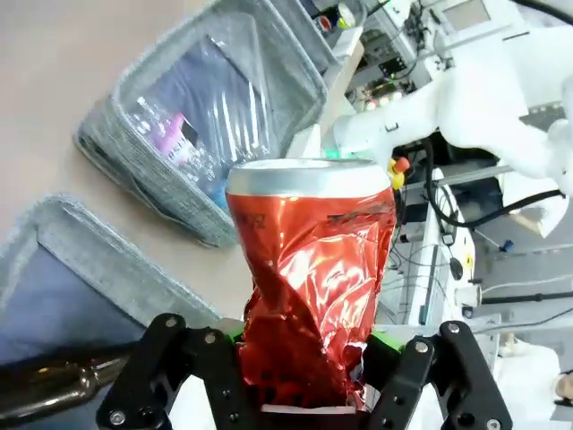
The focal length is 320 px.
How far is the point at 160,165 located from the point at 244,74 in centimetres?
26.8

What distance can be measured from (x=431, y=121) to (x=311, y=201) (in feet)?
2.340

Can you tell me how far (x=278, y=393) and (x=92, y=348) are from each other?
268 mm

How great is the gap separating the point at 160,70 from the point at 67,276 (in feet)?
0.847

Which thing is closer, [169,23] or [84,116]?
[84,116]

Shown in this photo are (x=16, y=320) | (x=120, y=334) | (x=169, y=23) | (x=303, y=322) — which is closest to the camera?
(x=303, y=322)

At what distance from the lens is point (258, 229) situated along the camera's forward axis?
94 mm

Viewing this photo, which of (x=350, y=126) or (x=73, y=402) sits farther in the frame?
(x=350, y=126)

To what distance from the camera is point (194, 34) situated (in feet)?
1.259

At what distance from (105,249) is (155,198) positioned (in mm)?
72

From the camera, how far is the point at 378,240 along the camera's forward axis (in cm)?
10.3

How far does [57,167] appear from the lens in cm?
27.3

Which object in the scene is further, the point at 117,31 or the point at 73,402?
the point at 117,31

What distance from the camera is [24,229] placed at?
17.8 cm

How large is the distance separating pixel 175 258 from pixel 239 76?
0.929ft

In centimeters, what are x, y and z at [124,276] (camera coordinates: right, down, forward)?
(-15.6, 5.4, 28.3)

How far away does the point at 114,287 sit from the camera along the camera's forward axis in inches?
11.07

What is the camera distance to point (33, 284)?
237 mm

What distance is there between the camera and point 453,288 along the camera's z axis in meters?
1.033

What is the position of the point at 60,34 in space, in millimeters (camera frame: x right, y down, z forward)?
(-267, -219, 270)

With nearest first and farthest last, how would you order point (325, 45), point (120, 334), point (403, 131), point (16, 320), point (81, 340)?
1. point (16, 320)
2. point (81, 340)
3. point (120, 334)
4. point (325, 45)
5. point (403, 131)

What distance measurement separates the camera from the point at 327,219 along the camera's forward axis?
95 mm

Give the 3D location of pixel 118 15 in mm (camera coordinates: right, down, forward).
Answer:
(-220, -267, 325)
